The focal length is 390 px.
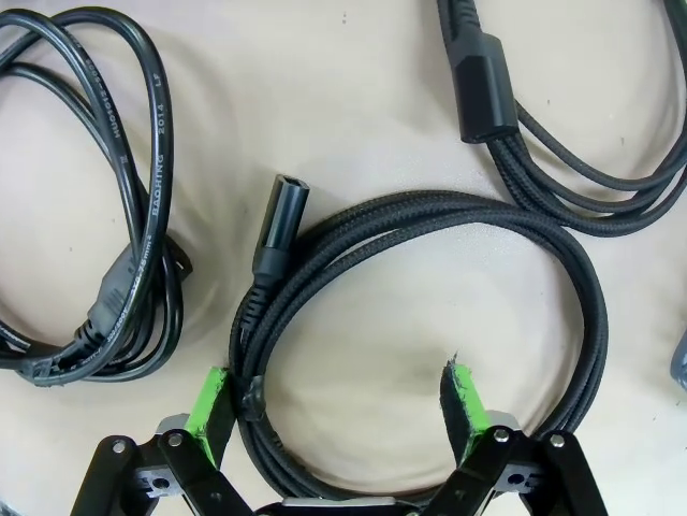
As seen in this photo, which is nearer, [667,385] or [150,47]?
[150,47]

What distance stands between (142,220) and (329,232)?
0.202 ft

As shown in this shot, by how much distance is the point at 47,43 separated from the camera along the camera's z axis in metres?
0.105

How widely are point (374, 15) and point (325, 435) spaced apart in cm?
17.1

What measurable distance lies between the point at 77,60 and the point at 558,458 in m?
0.179

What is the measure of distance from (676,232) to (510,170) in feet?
0.386

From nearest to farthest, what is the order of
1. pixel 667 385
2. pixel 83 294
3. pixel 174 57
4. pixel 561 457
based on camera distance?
pixel 561 457 < pixel 174 57 < pixel 83 294 < pixel 667 385

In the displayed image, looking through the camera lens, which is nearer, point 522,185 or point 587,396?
point 522,185

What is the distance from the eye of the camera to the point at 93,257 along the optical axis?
0.133m

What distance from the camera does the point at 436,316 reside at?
149 mm

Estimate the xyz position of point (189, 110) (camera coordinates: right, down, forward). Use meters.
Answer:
(-0.054, -0.055, 0.121)

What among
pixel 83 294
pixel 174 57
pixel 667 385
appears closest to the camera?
pixel 174 57

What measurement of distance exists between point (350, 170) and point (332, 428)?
10.9cm

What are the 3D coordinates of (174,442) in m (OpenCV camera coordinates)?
(-0.047, 0.049, 0.094)

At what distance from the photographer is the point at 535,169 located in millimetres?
125

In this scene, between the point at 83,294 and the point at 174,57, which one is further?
the point at 83,294

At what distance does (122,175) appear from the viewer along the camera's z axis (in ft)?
0.328

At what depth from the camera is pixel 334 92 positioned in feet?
0.403

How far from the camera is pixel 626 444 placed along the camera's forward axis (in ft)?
0.617

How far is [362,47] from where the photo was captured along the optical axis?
119 millimetres

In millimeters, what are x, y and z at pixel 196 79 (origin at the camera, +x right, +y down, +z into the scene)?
(-51, -65, 118)

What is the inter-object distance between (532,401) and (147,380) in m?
0.180

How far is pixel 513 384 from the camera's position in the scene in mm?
162
